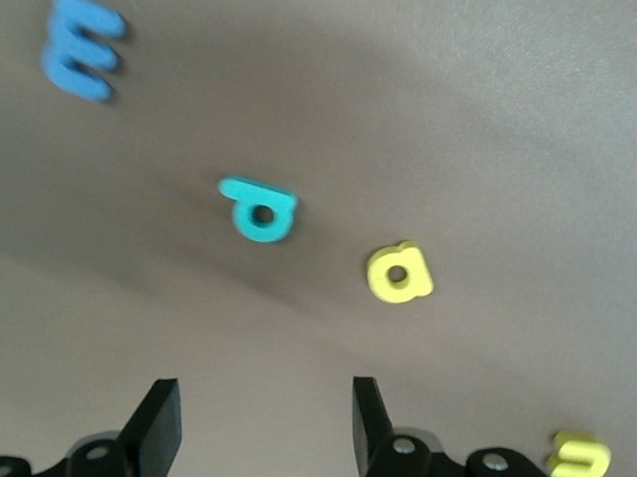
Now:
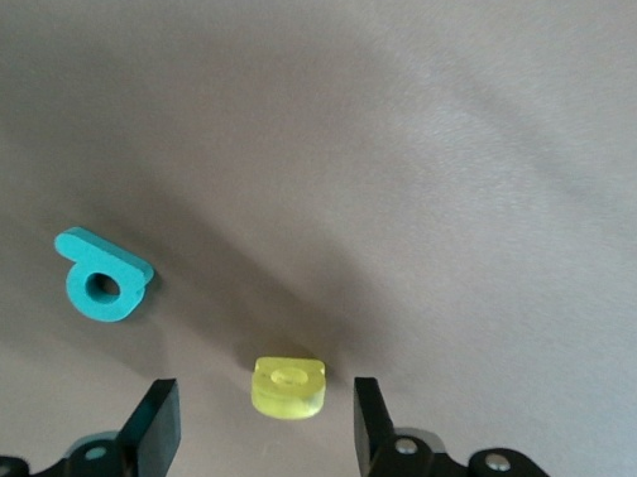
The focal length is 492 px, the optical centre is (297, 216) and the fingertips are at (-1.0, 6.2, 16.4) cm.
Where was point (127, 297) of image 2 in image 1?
[281, 219]
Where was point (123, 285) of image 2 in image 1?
[278, 211]
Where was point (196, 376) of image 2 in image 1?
[333, 279]
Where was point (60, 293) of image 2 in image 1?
[226, 227]
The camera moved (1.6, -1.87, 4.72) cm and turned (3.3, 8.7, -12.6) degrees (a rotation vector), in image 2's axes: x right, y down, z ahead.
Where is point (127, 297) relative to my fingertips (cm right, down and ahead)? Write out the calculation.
In image 1: (281, 219)
Lens distortion: small
With the camera's turn undone = (281, 219) rotated by (-3.3, -8.7, 12.6) degrees = (202, 236)
Disparity in x = 202 − 127 = 75 px
Pixels from centre = 202 − 297 = -95 px
Depth = (focal length × move right − pixels from centre × move ahead) ÷ disparity = (492 × 1.6 − (-95) × 4.72) ÷ 75 = (787.2 − (-448.4)) ÷ 75 = 1235.6 ÷ 75 = 16.5 cm
Right of the camera = (x − centre x) × depth ÷ focal length = (127 − 297) × 16.5 ÷ 492 = -5.7 cm
Down from the camera = (y − centre y) × depth ÷ focal length = (297 − 216) × 16.5 ÷ 492 = 2.7 cm
Offset = (right, down, depth) − fingertips = (-5.7, 2.7, 16.5) − (-1.0, 6.2, 16.4) = (-4.7, -3.5, 0.1) cm
Would closing now pinch that exact spot? no
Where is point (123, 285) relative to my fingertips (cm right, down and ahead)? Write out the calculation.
In image 1: (278, 211)
Lens distortion: small
With the camera's turn undone = (278, 211) rotated by (-3.3, -8.7, 12.6) degrees = (201, 227)
Disparity in x = 201 − 123 = 78 px
Pixels from centre = 201 − 297 = -96 px
Depth = (focal length × move right − pixels from centre × move ahead) ÷ disparity = (492 × 1.6 − (-96) × 4.72) ÷ 78 = (787.2 − (-453.12)) ÷ 78 = 1240.32 ÷ 78 = 15.9 cm
Right of the camera = (x − centre x) × depth ÷ focal length = (123 − 297) × 15.9 ÷ 492 = -5.6 cm
Down from the camera = (y − centre y) × depth ÷ focal length = (285 − 216) × 15.9 ÷ 492 = 2.2 cm
Offset = (right, down, depth) − fingertips = (-5.6, 2.2, 15.9) − (-1.0, 6.2, 16.4) = (-4.6, -4.0, -0.5) cm
Would closing now pinch that exact spot? no
